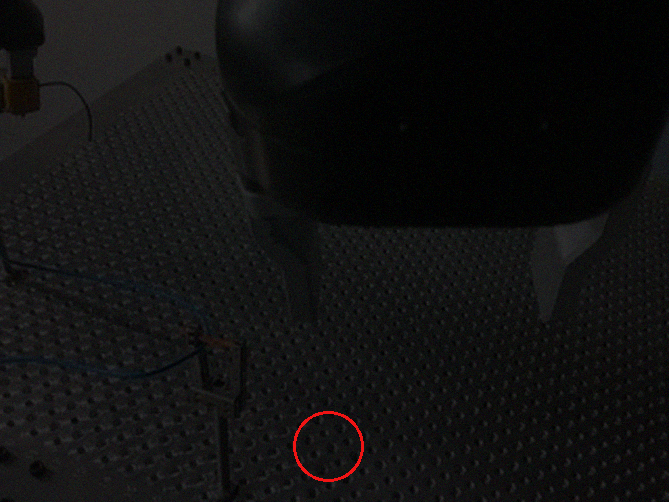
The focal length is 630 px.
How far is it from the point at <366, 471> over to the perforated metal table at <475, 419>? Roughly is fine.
approx 109 mm
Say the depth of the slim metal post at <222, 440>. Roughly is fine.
Around 422 mm.
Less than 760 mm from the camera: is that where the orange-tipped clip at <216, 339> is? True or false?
True.
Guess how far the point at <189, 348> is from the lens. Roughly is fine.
565 mm or so.
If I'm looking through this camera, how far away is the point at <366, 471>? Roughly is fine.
Depth: 487 mm.
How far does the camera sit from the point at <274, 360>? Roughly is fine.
Around 562 mm.
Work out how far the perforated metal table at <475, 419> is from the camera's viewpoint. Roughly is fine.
Approximately 532 mm.
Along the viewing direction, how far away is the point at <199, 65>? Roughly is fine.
Close to 980 mm.
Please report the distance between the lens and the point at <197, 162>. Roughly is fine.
Around 785 mm.
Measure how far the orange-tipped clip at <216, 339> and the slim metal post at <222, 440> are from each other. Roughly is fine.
94 mm or so.
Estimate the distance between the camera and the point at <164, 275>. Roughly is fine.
Roughly 632 mm.
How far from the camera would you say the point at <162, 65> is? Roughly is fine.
The camera is 967 mm from the point at <162, 65>.
